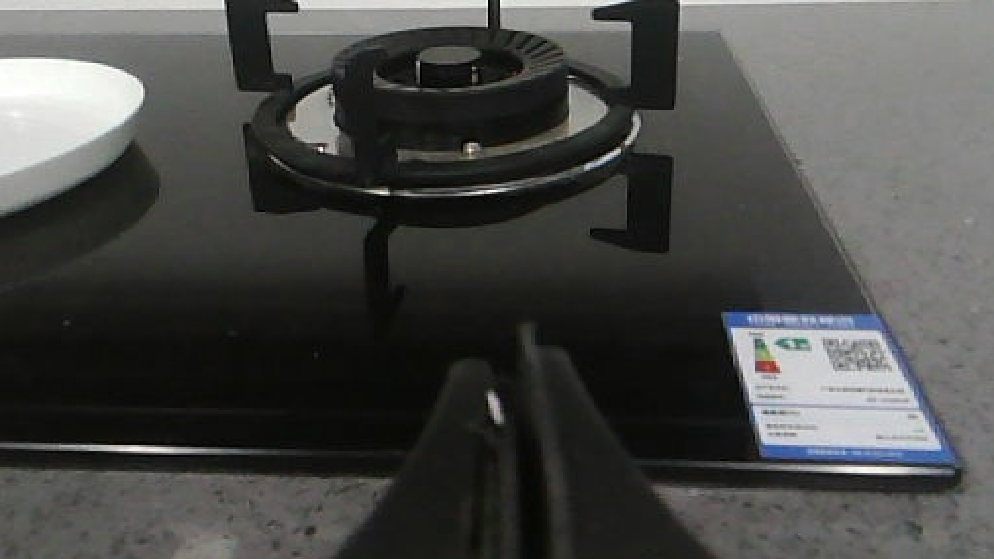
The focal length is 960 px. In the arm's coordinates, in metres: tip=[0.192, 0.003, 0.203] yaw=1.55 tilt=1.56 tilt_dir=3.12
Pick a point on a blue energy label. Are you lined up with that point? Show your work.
Blue energy label: at (832, 383)
Spot straight below the gripper: below the picture
Offset right in the picture ≈ 0.081 m
Offset up in the picture ≈ 0.126 m
Picture right, in the arm's axes = (cos(yaw), sin(yaw)) = (cos(1.55), sin(1.55)) = (0.021, 1.000)
Picture up, in the arm's axes = (-sin(yaw), cos(yaw)) = (-1.000, 0.021)
Move = offset right * picture right + offset up * picture up = 0.081 * (0.021, 1.000) + 0.126 * (-1.000, 0.021) = (-0.124, 0.084) m
New position = tip + move = (0.192, 0.003) + (-0.124, 0.084) = (0.068, 0.087) m
Length of the move = sqrt((-0.124)^2 + 0.084^2) = 0.150 m
Lined up (within 0.02 m)? 0.150 >= 0.02, so no
